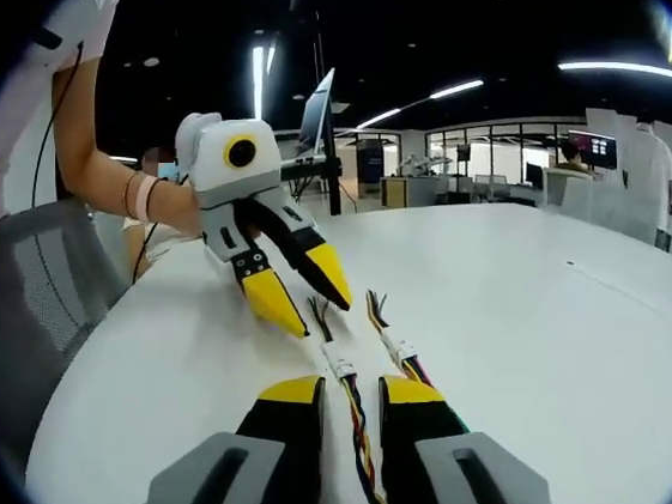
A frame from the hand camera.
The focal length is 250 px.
360 in: is the spot at 398,111 farther than that from the camera? Write 1 for yes and 0 for no.
0
Say the depth of the spot at 430,220. In inches, please. Reply in plain English.
Roughly 20.9 in.
Distance to the spot at 285,87 exceeds distance to the spot at 151,331 by how much? In inches, please. Reply in plain English.
Looks like 145.8 in.
Depth reading at the spot at 363,82? In inches, please. Reply in plain English.
154.2 in, roughly.
